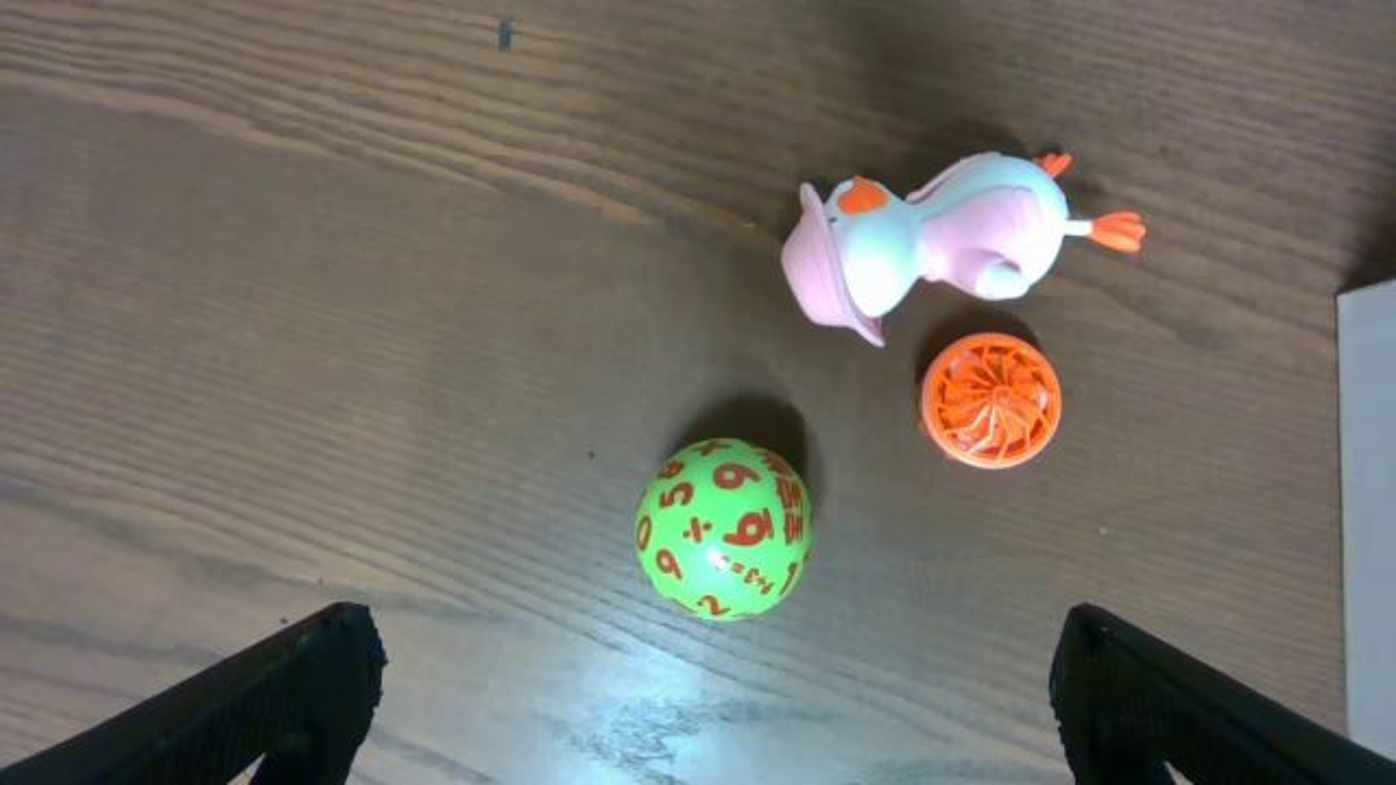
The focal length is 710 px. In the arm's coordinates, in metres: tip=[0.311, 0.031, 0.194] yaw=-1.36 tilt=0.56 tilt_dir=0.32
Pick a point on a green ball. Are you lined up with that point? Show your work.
Green ball: pixel (725, 526)
Spot straight below the gripper: (727, 536)
Error right in the image ≈ 0.000 m
Error up in the image ≈ 0.003 m
Image right, in the arm's axes = (cos(yaw), sin(yaw)) = (cos(-1.36), sin(-1.36)) = (0.209, -0.978)
Image up, in the arm's axes = (-sin(yaw), cos(yaw)) = (0.978, 0.209)
Move = error right · image right + error up · image up = 0.000 · (0.209, -0.978) + 0.003 · (0.978, 0.209) = (0.003, 0.001) m
New position = tip + move = (0.311, 0.031) + (0.003, 0.001) = (0.314, 0.032) m
Length of the move = √(0.003² + 0.001²) = 0.003 m
Lined up (within 0.02 m)? 0.003 < 0.02, so yes
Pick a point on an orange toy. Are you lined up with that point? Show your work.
Orange toy: pixel (991, 389)
Spot straight below the gripper: (727, 536)
Error right in the image ≈ 0.099 m
Error up in the image ≈ 0.053 m
Image right, in the arm's axes = (cos(yaw), sin(yaw)) = (cos(-1.36), sin(-1.36)) = (0.209, -0.978)
Image up, in the arm's axes = (-sin(yaw), cos(yaw)) = (0.978, 0.209)
Move = error right · image right + error up · image up = 0.099 · (0.209, -0.978) + 0.053 · (0.978, 0.209) = (0.073, -0.086) m
New position = tip + move = (0.311, 0.031) + (0.073, -0.086) = (0.384, -0.055) m
Length of the move = √(0.073² + (-0.086)²) = 0.113 m
Lined up (within 0.02 m)? 0.113 ≥ 0.02, so no
